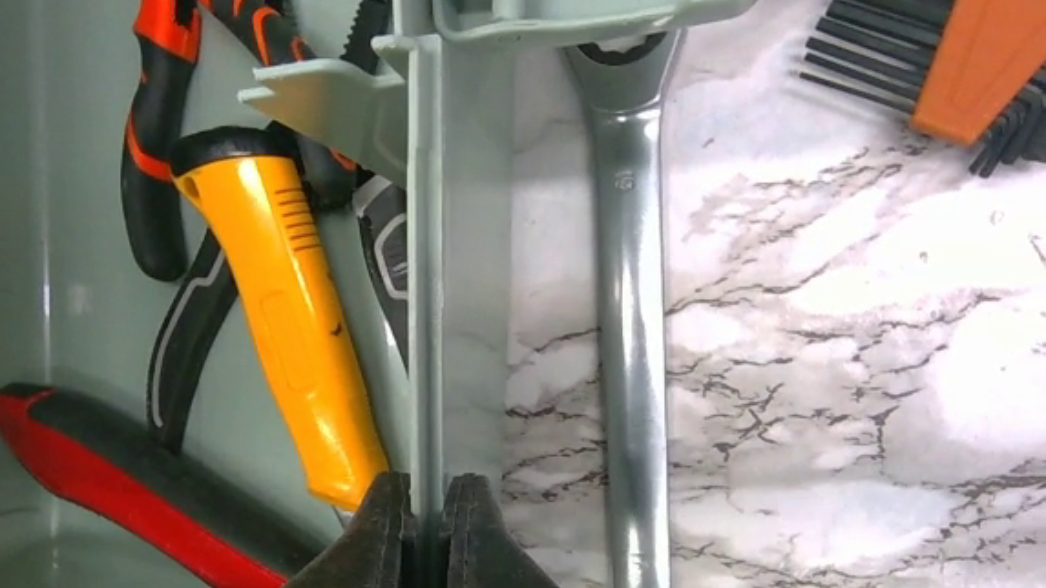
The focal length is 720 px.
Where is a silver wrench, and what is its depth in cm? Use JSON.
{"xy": [621, 84], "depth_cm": 20.2}
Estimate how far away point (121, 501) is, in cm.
24.0
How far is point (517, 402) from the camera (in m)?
0.227
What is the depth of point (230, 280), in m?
0.240
